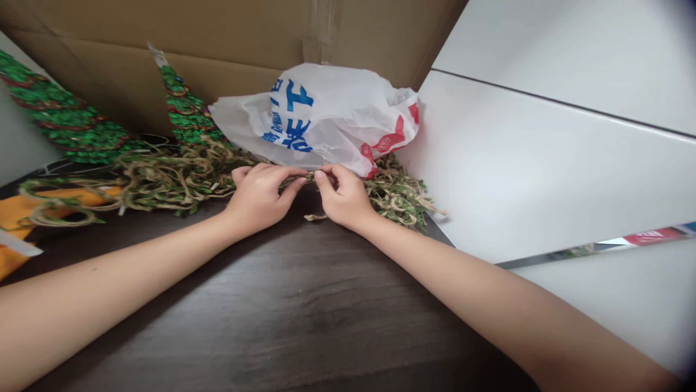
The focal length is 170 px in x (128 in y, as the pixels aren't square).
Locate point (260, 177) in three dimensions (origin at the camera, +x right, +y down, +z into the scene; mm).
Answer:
(-95, -30, 202)

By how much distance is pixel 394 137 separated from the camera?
264 millimetres

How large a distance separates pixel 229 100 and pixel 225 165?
131 mm

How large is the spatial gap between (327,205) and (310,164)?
12.5 cm

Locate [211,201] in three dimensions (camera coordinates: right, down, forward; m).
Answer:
(-0.206, 0.009, 0.273)

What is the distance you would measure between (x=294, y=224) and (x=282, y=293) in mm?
110

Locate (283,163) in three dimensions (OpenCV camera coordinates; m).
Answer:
(-0.098, -0.076, 0.293)

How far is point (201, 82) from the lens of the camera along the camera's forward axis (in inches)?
15.77

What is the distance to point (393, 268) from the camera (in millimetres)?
234

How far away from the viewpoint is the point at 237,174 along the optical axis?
23.6 centimetres

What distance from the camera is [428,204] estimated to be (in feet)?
0.864

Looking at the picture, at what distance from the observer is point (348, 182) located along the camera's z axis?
23.2cm

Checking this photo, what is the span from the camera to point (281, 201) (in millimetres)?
226

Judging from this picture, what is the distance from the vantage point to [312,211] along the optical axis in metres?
0.274

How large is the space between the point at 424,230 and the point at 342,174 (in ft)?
0.612

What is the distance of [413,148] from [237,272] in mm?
381

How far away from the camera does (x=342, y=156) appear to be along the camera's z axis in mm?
298
